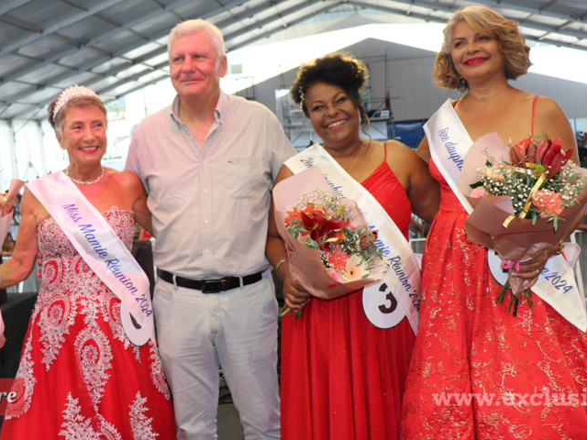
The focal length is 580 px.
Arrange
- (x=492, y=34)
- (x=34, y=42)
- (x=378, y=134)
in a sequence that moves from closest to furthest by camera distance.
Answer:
(x=492, y=34), (x=34, y=42), (x=378, y=134)

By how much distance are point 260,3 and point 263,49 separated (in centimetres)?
338

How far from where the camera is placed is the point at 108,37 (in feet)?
40.9

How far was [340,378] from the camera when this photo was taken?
5.42ft

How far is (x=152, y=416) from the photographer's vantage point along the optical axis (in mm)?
1775

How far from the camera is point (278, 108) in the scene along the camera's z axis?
17093 millimetres

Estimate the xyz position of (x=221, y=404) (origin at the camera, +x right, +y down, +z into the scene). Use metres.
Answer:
(-0.44, 1.14, 3.53)

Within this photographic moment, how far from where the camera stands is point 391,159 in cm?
182

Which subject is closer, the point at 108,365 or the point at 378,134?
the point at 108,365

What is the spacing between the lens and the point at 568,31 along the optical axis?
49.8 feet

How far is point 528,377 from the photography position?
147 cm

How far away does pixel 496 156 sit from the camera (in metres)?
1.47

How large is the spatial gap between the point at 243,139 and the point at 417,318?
0.79 meters

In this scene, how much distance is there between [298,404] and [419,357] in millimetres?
396

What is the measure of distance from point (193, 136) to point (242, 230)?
35 cm

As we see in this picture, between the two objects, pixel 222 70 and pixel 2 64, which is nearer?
pixel 222 70

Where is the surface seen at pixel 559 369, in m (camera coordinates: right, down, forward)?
(0.65, 0.37, 1.46)

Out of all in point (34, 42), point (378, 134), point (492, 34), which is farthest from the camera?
point (378, 134)

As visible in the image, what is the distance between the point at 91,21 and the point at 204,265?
11689 mm

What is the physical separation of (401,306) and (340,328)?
20 centimetres

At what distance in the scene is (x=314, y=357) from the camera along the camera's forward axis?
1.70 metres

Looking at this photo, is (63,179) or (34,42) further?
(34,42)

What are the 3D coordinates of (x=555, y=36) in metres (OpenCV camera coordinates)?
(7.34, -5.17, 16.60)
